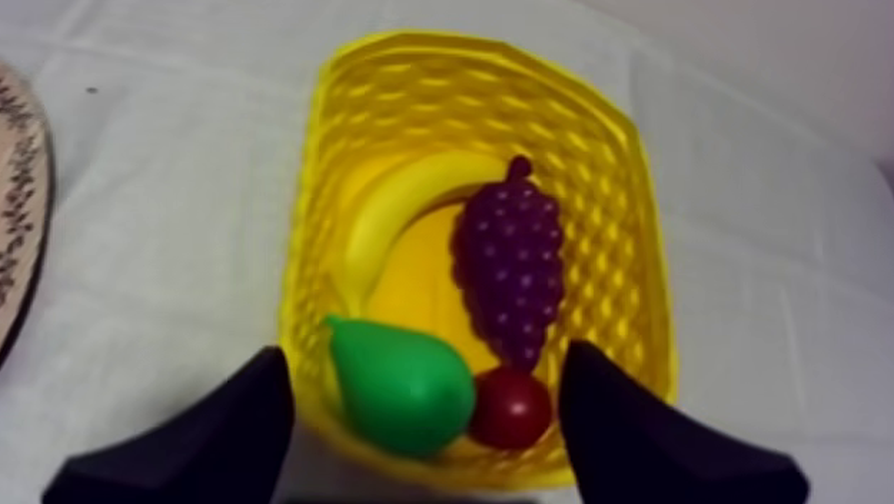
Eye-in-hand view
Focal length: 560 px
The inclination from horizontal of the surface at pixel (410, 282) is 2 degrees.
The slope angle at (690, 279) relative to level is 0 degrees.
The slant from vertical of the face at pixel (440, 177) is 67 degrees.
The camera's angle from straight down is 28 degrees.
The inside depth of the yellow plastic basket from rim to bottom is 0.105 m.
